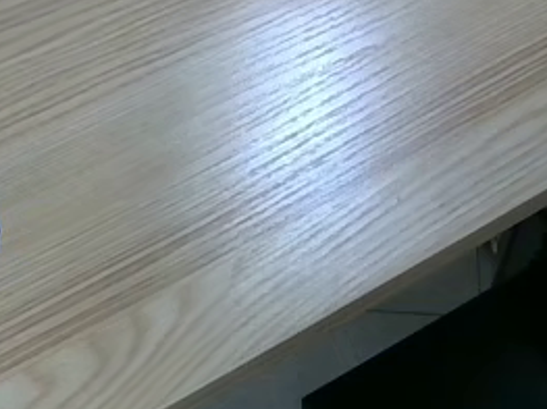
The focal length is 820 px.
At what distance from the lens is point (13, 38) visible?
1.101 ft

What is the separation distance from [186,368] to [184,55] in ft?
0.428

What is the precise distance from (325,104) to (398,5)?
0.060 metres

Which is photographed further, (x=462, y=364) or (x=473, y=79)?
(x=462, y=364)

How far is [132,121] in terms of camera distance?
313mm

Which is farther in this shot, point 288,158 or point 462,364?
point 462,364

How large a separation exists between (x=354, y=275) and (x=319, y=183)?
38 millimetres

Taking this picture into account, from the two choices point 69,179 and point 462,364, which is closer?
point 69,179

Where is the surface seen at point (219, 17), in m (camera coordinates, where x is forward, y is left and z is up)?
(0.338, 0.023, 0.078)

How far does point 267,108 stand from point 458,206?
80mm

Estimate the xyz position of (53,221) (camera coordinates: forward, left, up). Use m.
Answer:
(0.292, 0.080, -0.006)

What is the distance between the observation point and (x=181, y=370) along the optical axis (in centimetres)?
26.4

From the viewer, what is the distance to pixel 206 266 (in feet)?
0.924

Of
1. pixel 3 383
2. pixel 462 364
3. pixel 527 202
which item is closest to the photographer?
pixel 3 383

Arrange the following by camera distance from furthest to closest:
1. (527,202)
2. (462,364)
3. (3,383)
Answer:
(462,364) > (527,202) > (3,383)

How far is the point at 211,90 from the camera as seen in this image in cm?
31.9

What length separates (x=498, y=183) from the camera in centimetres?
29.5

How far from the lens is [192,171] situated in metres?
0.301

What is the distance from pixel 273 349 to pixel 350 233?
0.162 feet

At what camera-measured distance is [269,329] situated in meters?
0.270

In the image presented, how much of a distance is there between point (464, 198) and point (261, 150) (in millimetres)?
75

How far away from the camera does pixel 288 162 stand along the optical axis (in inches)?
11.85

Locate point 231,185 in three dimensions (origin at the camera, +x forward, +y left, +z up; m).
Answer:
(0.297, 0.015, 0.007)
